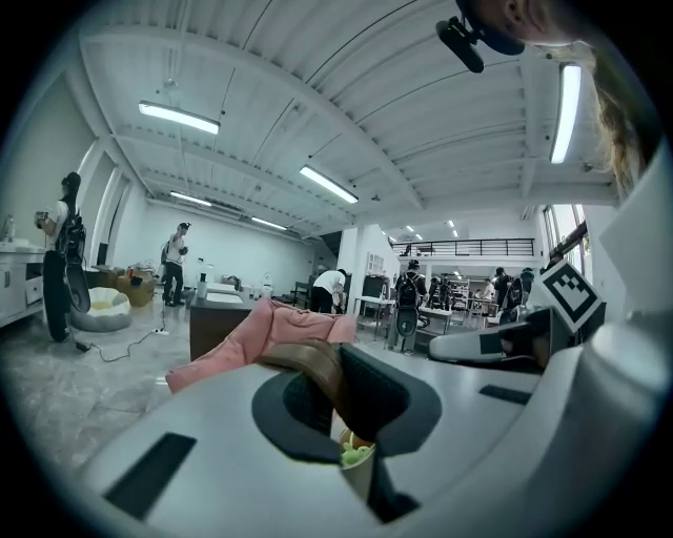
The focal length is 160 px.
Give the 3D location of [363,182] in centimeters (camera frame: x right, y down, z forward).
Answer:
(48.6, -155.7, 265.6)

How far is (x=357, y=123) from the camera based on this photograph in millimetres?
1463

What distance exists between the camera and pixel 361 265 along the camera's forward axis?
3.81 meters

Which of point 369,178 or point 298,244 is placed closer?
point 369,178

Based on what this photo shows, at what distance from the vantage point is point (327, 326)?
0.84 metres

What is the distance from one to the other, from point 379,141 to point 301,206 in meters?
2.77

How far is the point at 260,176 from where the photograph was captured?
2.57 metres

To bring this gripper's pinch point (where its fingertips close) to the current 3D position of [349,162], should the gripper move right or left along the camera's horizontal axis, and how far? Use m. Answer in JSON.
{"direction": "right", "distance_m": 0.196}

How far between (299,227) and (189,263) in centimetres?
351.6

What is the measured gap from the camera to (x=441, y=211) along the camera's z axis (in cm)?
254.7

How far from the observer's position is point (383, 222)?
357.4cm

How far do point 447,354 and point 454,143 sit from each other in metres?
2.46

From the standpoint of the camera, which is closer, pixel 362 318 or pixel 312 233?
pixel 362 318

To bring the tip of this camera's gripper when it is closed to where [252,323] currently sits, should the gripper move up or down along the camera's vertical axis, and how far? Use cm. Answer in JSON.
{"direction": "down", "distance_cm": 26.1}

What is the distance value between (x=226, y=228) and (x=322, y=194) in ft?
10.20

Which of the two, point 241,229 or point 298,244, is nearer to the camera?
point 241,229

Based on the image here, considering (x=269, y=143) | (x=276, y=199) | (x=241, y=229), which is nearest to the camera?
(x=269, y=143)

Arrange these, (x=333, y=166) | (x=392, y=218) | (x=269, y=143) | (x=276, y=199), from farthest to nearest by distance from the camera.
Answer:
1. (x=276, y=199)
2. (x=392, y=218)
3. (x=333, y=166)
4. (x=269, y=143)

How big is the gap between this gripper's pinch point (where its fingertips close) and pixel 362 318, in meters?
3.62

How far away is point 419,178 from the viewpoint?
86.30 inches

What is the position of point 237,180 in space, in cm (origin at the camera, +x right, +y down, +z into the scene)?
(-220.0, -194.8, 291.8)

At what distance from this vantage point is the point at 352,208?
3.77m

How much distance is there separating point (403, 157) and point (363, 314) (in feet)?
10.54

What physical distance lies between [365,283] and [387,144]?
289.9 centimetres

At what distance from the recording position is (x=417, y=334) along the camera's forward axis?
256.9 centimetres

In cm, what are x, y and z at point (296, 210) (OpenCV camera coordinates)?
(-115.3, -163.4, 429.9)

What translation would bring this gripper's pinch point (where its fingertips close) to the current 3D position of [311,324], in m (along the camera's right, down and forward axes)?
(-0.145, 0.259, 0.735)
